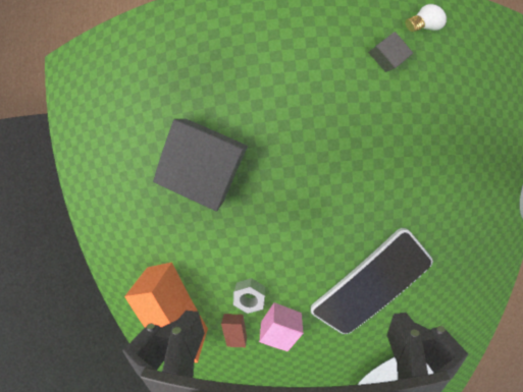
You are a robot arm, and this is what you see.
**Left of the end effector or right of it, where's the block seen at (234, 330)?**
It's left for the block seen at (234, 330).

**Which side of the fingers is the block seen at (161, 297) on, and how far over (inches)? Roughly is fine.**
About 5 in to the left, I think.

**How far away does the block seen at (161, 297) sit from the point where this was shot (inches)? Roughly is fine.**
It's about 9 in away.

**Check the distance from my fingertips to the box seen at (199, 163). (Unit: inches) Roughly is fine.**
The fingertips are 6 in from the box seen at (199, 163).

